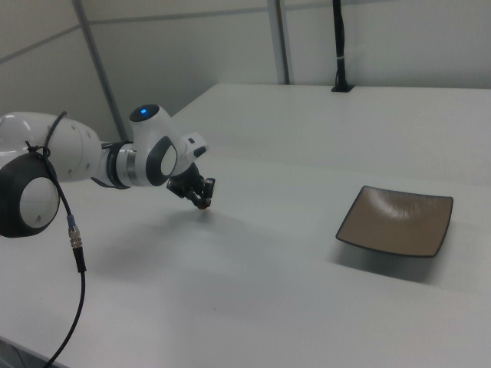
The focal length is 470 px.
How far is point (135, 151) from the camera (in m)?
0.983
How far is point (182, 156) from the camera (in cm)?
109.3
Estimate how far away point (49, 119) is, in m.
0.724
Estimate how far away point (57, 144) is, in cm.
71.4
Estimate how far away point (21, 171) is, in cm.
60.7
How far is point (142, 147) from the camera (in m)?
0.980
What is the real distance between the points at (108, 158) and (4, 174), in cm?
40.5
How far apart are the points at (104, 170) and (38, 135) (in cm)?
31.7
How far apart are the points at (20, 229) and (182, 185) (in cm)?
56.9
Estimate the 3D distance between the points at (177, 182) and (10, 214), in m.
0.576
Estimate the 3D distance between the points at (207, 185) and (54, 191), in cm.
57.8
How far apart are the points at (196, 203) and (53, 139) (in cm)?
60.7
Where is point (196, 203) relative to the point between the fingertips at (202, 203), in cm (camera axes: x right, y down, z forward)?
-1.7, 0.0, 0.0
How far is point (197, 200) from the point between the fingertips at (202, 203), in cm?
1.8
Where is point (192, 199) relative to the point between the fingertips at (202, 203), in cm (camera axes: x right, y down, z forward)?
-2.5, -1.1, -2.1
